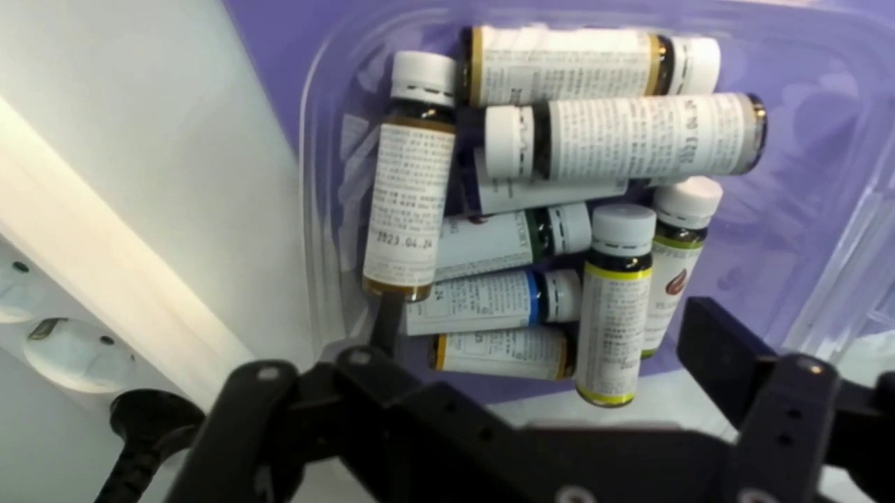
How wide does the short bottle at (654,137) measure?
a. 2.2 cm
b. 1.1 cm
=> a
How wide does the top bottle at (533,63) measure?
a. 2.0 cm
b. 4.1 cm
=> a
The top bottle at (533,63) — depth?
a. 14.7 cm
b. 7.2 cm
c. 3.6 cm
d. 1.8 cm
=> a
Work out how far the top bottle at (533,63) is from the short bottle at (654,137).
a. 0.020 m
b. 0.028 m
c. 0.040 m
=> c
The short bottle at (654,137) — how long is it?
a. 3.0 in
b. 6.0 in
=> a
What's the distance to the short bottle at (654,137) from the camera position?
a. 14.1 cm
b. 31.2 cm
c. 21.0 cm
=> a
